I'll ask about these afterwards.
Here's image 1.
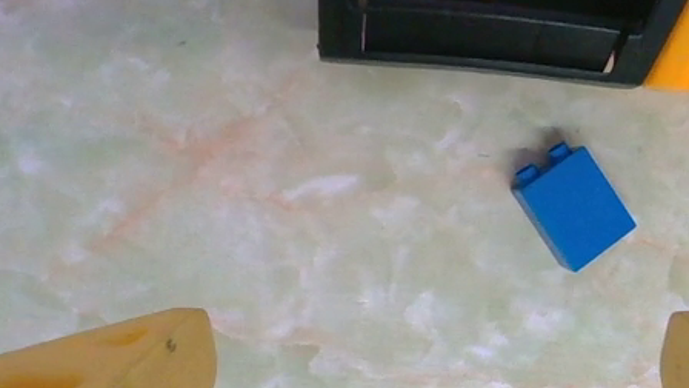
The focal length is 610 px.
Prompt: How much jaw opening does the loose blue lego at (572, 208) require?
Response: 34 millimeters

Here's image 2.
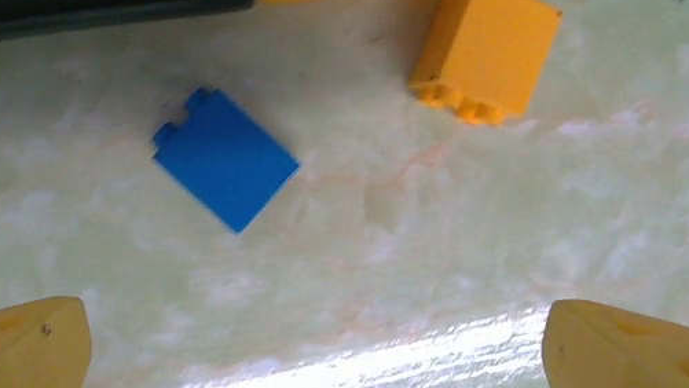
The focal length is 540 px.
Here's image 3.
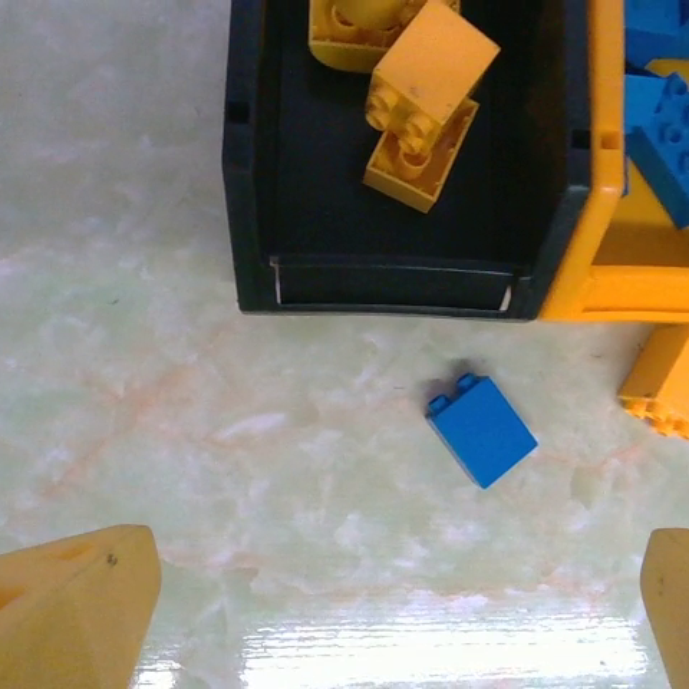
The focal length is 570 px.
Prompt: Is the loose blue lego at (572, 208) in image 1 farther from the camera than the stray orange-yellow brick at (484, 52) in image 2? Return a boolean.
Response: True

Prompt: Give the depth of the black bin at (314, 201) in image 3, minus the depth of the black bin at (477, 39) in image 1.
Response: 37 millimeters

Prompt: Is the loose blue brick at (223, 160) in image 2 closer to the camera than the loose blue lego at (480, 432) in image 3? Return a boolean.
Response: True

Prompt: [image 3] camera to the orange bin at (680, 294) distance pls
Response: 234 millimeters

